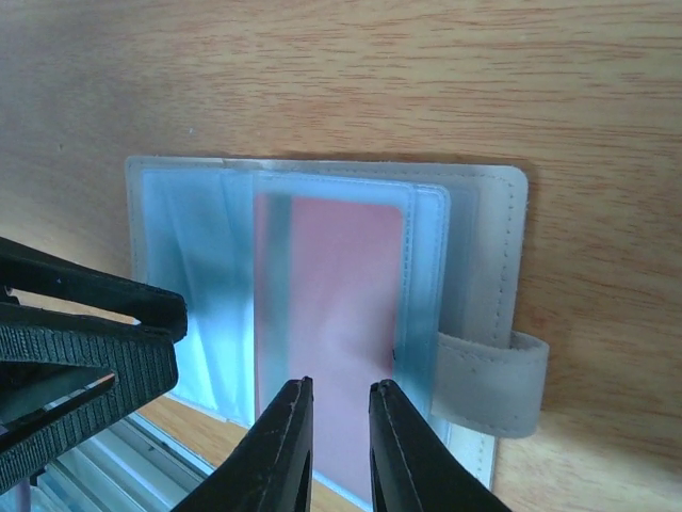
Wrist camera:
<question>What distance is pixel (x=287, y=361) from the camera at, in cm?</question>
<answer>Its depth is about 14.1cm.</answer>
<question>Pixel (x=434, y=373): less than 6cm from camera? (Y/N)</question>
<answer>N.</answer>
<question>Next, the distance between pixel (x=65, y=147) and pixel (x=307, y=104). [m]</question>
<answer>Looks like 0.154m.</answer>
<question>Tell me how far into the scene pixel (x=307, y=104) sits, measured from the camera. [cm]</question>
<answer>Somewhere near 13.0cm.</answer>
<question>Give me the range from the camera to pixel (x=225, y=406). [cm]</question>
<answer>Pixel (x=225, y=406) sits about 16.7cm away.</answer>
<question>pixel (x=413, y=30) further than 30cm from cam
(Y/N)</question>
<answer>N.</answer>
